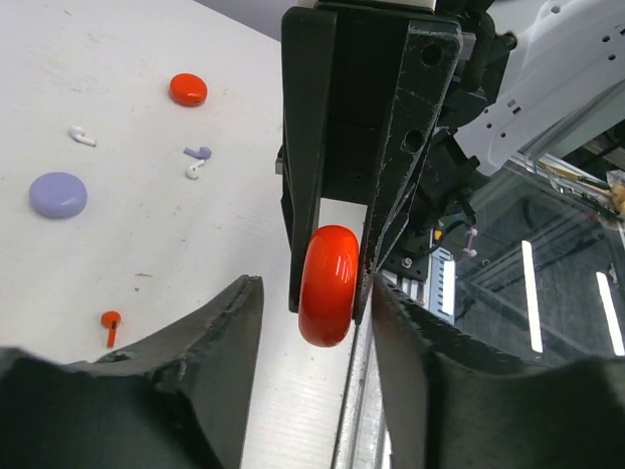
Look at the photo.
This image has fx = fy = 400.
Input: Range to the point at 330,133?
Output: Approx. 194 mm.
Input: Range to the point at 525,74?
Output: Approx. 300 mm.
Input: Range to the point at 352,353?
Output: Approx. 437 mm.
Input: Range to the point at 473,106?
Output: Approx. 278 mm.
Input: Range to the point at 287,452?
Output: Approx. 361 mm.
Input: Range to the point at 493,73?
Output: Approx. 281 mm.
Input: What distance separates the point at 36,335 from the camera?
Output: Approx. 338 mm.
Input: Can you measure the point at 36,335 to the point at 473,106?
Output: Approx. 401 mm.
